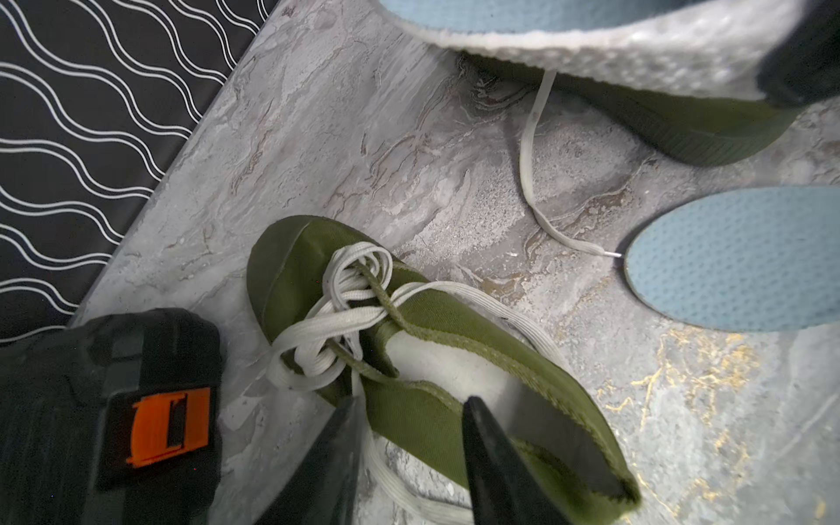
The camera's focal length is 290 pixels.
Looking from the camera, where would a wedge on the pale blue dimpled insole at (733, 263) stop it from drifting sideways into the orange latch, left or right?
left

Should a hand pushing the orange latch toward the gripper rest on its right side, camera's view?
no

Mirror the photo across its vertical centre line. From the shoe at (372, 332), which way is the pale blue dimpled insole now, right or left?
left

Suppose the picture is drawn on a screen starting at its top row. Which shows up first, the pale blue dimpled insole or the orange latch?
the pale blue dimpled insole

